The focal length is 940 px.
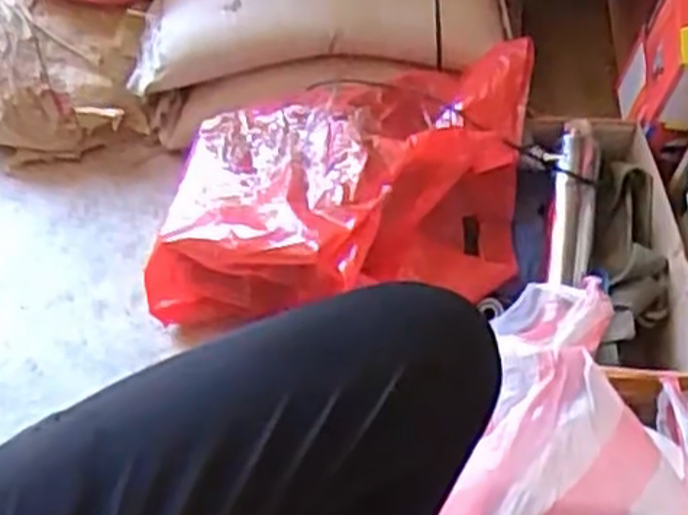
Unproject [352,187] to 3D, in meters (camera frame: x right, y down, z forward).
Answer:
(0.010, -0.080, 1.078)

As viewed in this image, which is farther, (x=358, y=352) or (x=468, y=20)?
(x=468, y=20)

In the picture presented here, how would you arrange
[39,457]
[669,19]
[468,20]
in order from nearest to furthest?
[39,457]
[669,19]
[468,20]

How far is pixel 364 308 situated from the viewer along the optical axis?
0.62 metres

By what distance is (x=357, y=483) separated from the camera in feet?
1.92

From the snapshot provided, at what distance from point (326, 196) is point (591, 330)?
0.36 meters

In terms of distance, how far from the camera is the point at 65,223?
1.32 m

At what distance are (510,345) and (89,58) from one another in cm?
83.0

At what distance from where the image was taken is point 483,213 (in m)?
1.20

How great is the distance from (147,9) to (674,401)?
894 mm

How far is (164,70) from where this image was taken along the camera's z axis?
134.5cm

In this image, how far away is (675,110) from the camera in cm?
115.3

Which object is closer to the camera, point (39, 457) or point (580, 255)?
point (39, 457)

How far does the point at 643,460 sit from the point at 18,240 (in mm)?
899

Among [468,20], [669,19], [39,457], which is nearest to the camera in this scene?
[39,457]

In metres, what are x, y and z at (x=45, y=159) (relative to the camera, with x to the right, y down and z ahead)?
(-0.432, -0.142, 1.373)

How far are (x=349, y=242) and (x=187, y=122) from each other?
41.0 cm

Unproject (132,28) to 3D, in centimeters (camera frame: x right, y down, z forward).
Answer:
(-30.4, -33.0, 136.2)

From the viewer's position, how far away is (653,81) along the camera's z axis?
116.7cm

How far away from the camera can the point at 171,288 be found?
122.2cm

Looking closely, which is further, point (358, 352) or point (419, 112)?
point (419, 112)

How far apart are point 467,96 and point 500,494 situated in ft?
1.94

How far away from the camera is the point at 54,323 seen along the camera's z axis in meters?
1.24
